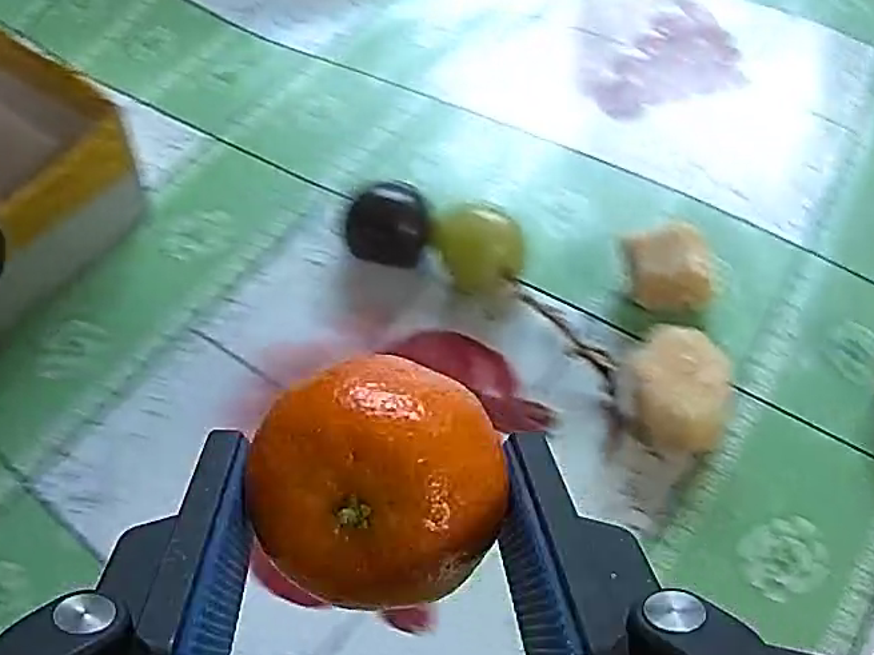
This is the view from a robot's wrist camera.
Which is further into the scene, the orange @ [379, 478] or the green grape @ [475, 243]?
the green grape

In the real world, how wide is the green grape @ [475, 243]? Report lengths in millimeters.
about 24mm

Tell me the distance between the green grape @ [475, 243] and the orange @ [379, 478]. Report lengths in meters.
about 0.135m

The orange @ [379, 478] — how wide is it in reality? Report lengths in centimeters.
about 3.4cm

